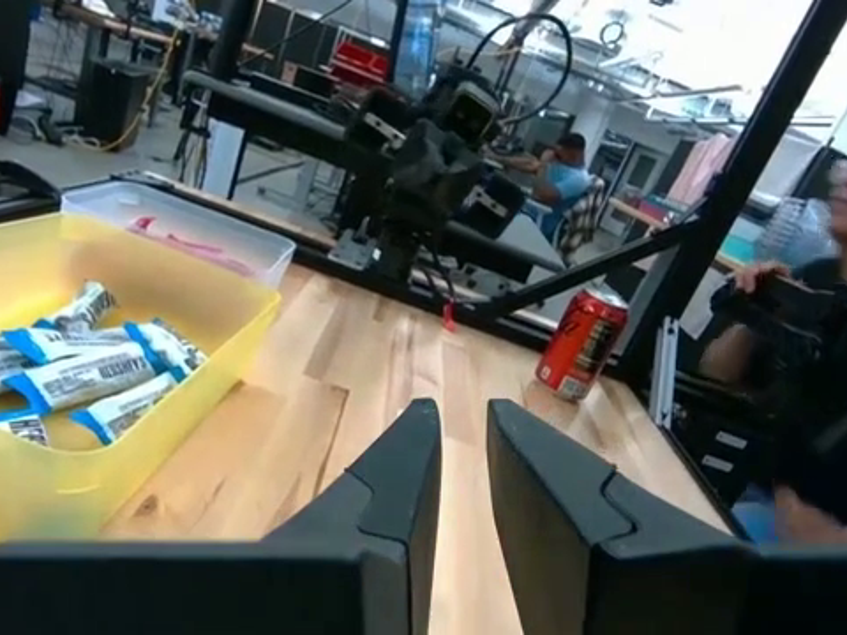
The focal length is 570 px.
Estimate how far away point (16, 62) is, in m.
3.49
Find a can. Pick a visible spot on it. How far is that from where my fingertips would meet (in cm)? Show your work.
Where the fingertips would meet: at (465, 423), depth ≈ 11.0 cm
Can: at (593, 323), depth ≈ 61.4 cm
Ahead = object depth - fingertip depth = 61.4 - 11.0 = 50.4 cm
Right of the fingertips ≈ 18.4 cm
Down from the fingertips ≈ -1.9 cm
Straight-line distance = √(ahead² + right² + down²) = √(50.4² + 18.4² + (-1.9)²) = 53.7 cm
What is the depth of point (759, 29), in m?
3.64
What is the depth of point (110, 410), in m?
0.32
